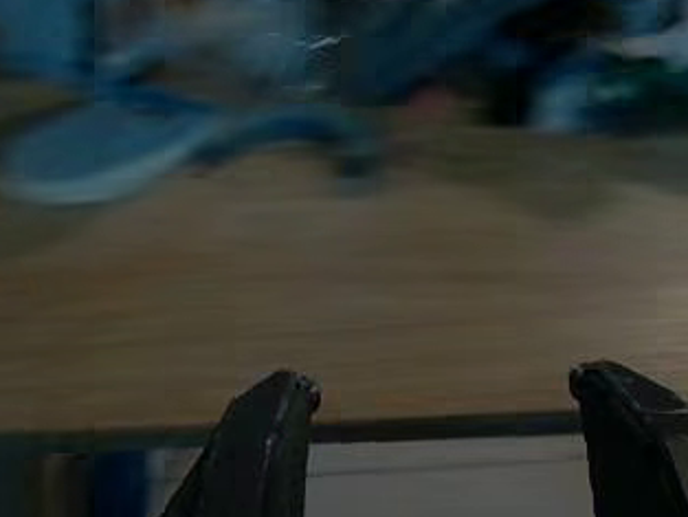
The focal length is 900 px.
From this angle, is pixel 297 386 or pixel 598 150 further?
pixel 598 150

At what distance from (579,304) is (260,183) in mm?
138

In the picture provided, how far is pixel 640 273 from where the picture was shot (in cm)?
30.0

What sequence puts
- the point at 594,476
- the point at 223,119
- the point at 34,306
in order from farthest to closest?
the point at 223,119, the point at 34,306, the point at 594,476

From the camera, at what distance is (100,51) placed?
40.3 cm

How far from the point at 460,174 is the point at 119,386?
6.06 inches

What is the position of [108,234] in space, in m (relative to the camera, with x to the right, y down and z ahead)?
(-0.088, -0.009, 0.346)

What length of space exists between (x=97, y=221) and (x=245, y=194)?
0.057 m

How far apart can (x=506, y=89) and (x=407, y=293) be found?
12.5 cm

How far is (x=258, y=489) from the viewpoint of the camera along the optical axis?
0.084m

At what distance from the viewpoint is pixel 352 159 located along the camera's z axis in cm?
36.9

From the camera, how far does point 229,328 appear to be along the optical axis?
0.298 m

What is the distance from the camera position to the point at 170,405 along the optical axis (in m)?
0.273

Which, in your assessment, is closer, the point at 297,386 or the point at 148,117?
the point at 297,386

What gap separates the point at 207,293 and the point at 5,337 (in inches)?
2.65

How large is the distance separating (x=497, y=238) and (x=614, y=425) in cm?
22.9

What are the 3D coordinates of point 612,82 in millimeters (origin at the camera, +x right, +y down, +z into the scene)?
(104, -68, 348)

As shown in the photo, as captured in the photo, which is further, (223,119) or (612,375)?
(223,119)

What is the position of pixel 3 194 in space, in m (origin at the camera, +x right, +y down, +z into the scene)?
(-0.137, -0.026, 0.373)

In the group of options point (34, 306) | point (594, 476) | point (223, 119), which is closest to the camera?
point (594, 476)

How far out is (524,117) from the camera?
1.230 feet

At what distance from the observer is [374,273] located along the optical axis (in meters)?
0.314

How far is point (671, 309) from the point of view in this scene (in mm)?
285
